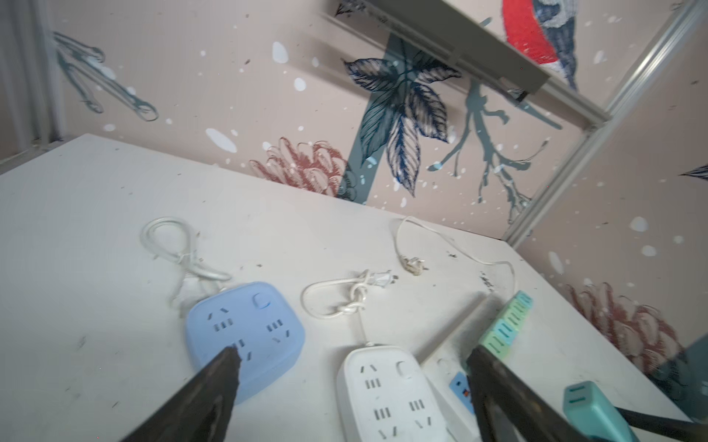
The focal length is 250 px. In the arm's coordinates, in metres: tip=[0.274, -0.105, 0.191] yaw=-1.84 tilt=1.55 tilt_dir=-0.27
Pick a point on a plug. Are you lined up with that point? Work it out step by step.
Plug: pixel (592, 409)
Spot straight below the gripper: below the image
Offset right in the image ≈ 0.215 m
Offset up in the image ≈ 0.043 m
Image right, in the arm's axes = (cos(yaw), sin(yaw)) = (cos(-1.84), sin(-1.84)) = (-0.266, -0.964)
Image up, in the arm's axes = (-sin(yaw), cos(yaw)) = (0.964, -0.266)
Move = offset right × image right + offset up × image up = 0.215 × (-0.266, -0.964) + 0.043 × (0.964, -0.266) = (-0.016, -0.219) m
Target = tip + move = (0.274, -0.105) + (-0.016, -0.219) = (0.258, -0.324) m
Length of the move = √((-0.016)² + (-0.219)²) = 0.220 m
Lined up (within 0.02 m)? 0.220 ≥ 0.02, so no
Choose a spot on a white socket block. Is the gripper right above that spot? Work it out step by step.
White socket block: pixel (386, 394)
Spot straight below the gripper: below the image
Offset right in the image ≈ 0.098 m
Offset up in the image ≈ 0.082 m
Image right, in the arm's axes = (cos(yaw), sin(yaw)) = (cos(-1.84), sin(-1.84)) = (-0.266, -0.964)
Image up, in the arm's axes = (-sin(yaw), cos(yaw)) = (0.964, -0.266)
Move = offset right × image right + offset up × image up = 0.098 × (-0.266, -0.964) + 0.082 × (0.964, -0.266) = (0.053, -0.116) m
Target = tip + move = (0.274, -0.105) + (0.053, -0.116) = (0.327, -0.221) m
Length of the move = √(0.053² + (-0.116)²) = 0.128 m
Lined up (within 0.02 m)? 0.128 ≥ 0.02, so no
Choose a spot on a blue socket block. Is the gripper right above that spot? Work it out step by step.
Blue socket block: pixel (245, 336)
Spot straight below the gripper: below the image
Offset right in the image ≈ -0.049 m
Offset up in the image ≈ 0.104 m
Image right, in the arm's axes = (cos(yaw), sin(yaw)) = (cos(-1.84), sin(-1.84)) = (-0.266, -0.964)
Image up, in the arm's axes = (-sin(yaw), cos(yaw)) = (0.964, -0.266)
Move = offset right × image right + offset up × image up = -0.049 × (-0.266, -0.964) + 0.104 × (0.964, -0.266) = (0.113, 0.020) m
Target = tip + move = (0.274, -0.105) + (0.113, 0.020) = (0.387, -0.085) m
Length of the move = √(0.113² + 0.020²) = 0.115 m
Lined up (within 0.02 m)? 0.115 ≥ 0.02, so no
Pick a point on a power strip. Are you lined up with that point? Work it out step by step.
Power strip: pixel (452, 336)
Spot straight below the gripper: below the image
Offset right in the image ≈ 0.209 m
Offset up in the image ≈ 0.173 m
Image right, in the arm's axes = (cos(yaw), sin(yaw)) = (cos(-1.84), sin(-1.84)) = (-0.266, -0.964)
Image up, in the arm's axes = (-sin(yaw), cos(yaw)) = (0.964, -0.266)
Move = offset right × image right + offset up × image up = 0.209 × (-0.266, -0.964) + 0.173 × (0.964, -0.266) = (0.111, -0.247) m
Target = tip + move = (0.274, -0.105) + (0.111, -0.247) = (0.385, -0.352) m
Length of the move = √(0.111² + (-0.247)²) = 0.271 m
Lined up (within 0.02 m)? 0.271 ≥ 0.02, so no
